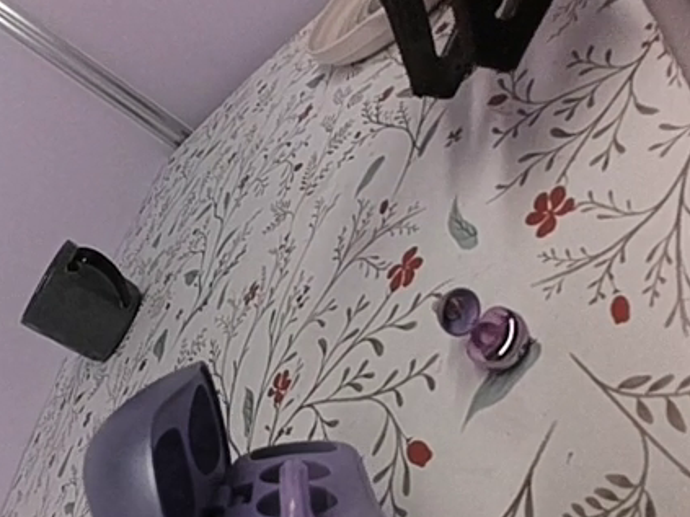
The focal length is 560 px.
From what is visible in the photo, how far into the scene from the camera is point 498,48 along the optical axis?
147 mm

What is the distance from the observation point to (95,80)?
2.624 feet

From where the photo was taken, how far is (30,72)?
74.1cm

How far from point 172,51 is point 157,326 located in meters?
0.521

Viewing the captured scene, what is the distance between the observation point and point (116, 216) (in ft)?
2.540

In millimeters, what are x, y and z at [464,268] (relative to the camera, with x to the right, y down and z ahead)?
(41, 3, 187)

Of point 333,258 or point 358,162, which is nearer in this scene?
point 333,258

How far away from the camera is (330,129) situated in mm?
363

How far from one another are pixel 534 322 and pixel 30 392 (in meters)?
0.649

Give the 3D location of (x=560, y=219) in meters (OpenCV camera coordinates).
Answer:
(0.067, -0.013, 0.166)

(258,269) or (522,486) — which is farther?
(258,269)

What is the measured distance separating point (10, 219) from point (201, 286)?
0.445 m

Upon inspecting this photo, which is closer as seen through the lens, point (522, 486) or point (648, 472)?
point (648, 472)

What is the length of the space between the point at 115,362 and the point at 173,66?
0.513m

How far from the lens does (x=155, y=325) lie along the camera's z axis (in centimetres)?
41.7

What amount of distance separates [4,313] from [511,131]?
2.118 feet

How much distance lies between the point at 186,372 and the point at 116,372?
0.388 m

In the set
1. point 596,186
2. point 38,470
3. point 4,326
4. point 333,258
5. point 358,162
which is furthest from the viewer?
point 4,326

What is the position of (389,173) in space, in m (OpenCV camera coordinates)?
(0.021, -0.041, 0.267)

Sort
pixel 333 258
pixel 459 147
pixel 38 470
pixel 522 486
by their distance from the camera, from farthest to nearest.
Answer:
pixel 38 470
pixel 333 258
pixel 459 147
pixel 522 486

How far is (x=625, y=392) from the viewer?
0.117m

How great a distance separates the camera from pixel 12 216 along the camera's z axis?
65.7 centimetres

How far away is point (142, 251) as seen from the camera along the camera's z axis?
612 mm
